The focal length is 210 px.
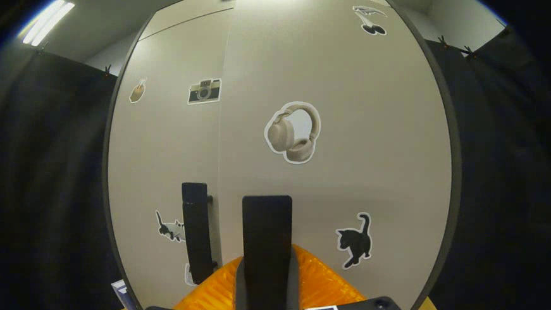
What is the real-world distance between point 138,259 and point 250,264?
0.896ft

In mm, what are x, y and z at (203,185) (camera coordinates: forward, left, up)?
(193, 73, -34)

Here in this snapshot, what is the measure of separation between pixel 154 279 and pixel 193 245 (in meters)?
0.171

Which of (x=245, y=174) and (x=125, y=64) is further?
(x=125, y=64)

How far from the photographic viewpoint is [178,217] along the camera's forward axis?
231mm

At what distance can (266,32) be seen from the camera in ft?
0.737

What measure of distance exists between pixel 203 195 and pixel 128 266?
0.903 feet

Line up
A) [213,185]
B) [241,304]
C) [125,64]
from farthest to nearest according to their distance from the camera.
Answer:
[125,64] > [213,185] > [241,304]

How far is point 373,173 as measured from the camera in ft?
0.597

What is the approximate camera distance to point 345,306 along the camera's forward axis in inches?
2.25

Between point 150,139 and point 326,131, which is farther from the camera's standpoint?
point 150,139

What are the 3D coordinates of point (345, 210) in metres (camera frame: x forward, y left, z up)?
(0.181, -0.069, -0.060)

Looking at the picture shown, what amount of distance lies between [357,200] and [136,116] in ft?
1.118

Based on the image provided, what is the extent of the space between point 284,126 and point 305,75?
0.070m

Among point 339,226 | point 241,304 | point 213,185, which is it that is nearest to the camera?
point 241,304

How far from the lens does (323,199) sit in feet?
0.609

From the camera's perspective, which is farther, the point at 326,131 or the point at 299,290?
the point at 326,131

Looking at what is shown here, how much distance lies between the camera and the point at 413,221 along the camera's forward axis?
6.55 inches

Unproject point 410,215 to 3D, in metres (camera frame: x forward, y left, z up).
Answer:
(0.168, -0.142, -0.067)

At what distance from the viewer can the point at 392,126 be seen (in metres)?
0.184

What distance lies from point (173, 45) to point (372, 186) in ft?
1.262

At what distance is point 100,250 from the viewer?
62.8 centimetres

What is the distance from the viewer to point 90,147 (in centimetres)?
68.9
